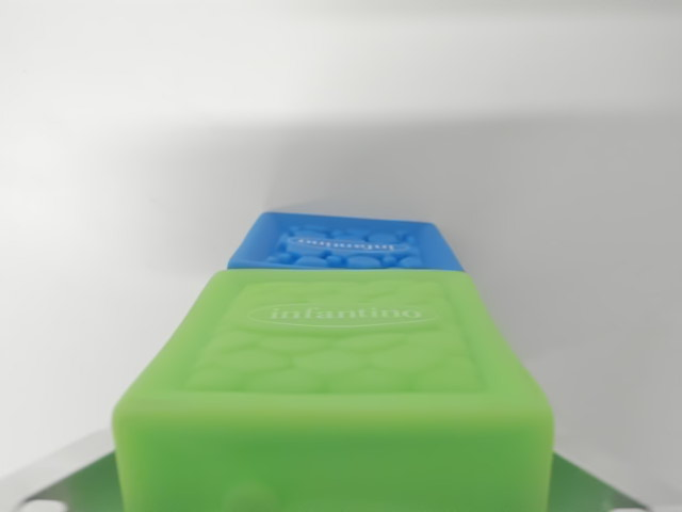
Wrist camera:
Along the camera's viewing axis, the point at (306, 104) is 0.154 metres out.
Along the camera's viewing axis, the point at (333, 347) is 0.087 metres out.
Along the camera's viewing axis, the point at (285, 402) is 0.073 metres out.
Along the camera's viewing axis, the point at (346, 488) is 0.073 metres out.
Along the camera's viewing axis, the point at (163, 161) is 0.159 metres out.
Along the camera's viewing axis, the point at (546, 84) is 0.152 metres out.
